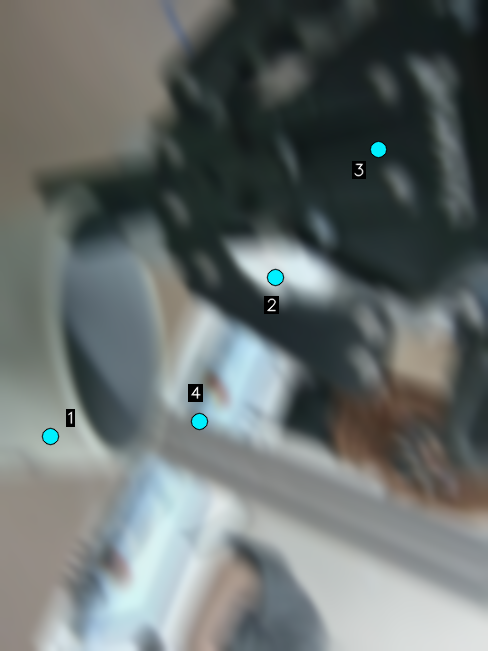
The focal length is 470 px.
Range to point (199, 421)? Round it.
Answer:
22 inches
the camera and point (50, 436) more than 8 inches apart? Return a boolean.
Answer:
false
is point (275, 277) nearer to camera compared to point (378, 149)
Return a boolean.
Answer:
false
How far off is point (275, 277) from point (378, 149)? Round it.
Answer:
38 inches
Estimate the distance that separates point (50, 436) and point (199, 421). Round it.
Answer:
18 inches
